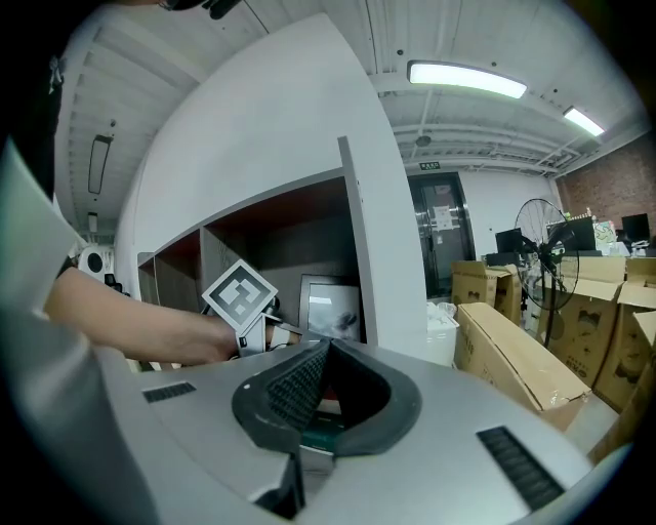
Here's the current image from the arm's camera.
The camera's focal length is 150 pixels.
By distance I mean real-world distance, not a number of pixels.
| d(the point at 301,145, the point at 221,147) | 12.9 inches |
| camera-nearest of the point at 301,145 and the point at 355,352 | the point at 355,352 |
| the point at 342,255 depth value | 11.3 inches |
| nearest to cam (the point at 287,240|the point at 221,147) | the point at 287,240 |
